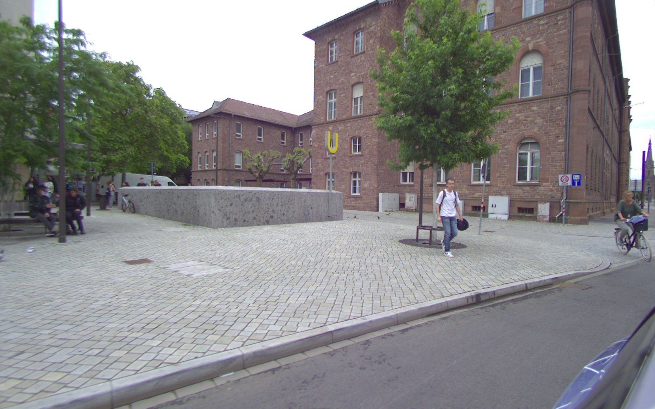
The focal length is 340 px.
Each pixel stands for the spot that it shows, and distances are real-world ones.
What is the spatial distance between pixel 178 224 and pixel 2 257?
6.76 metres

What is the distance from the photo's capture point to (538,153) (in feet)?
69.4

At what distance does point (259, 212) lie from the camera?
46.4 ft

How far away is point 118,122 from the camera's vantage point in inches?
1054

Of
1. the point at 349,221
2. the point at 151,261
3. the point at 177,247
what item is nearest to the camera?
the point at 151,261

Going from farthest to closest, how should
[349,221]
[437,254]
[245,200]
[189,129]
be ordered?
1. [189,129]
2. [349,221]
3. [245,200]
4. [437,254]

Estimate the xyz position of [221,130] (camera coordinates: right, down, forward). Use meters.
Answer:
(-13.94, -9.30, 46.27)

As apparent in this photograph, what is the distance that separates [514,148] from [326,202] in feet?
42.5

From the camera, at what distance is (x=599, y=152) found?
27479 millimetres

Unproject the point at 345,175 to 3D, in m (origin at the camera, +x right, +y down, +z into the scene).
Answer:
(1.78, -1.99, 27.23)

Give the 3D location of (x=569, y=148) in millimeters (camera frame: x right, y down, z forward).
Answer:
(14053, -2868, 19331)

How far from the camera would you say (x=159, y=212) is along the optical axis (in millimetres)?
16028

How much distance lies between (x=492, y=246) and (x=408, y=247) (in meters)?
2.67

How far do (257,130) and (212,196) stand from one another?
43573mm

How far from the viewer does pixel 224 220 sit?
1297 cm

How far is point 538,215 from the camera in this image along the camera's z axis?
20222 mm

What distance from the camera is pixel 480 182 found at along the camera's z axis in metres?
23.0

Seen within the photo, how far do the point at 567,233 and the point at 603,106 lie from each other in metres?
22.9

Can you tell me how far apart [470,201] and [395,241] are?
49.2 ft

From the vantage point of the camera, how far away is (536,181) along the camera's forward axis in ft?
67.2

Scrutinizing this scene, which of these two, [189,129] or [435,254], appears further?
[189,129]

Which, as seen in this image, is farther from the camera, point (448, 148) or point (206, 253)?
point (448, 148)

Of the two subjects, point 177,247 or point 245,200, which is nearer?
point 177,247
